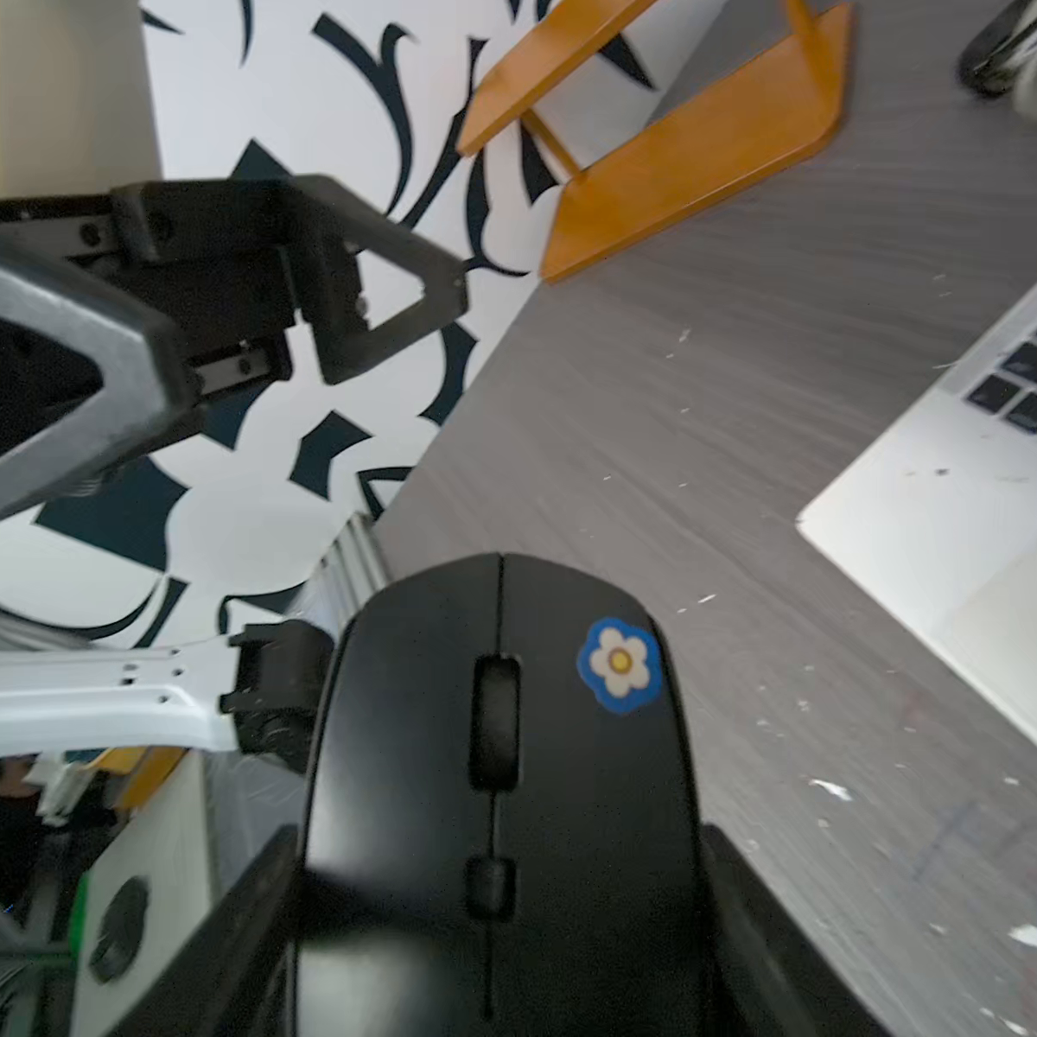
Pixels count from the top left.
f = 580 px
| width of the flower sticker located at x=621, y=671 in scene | 1.3 centimetres |
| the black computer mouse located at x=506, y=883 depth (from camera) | 7.5 centimetres |
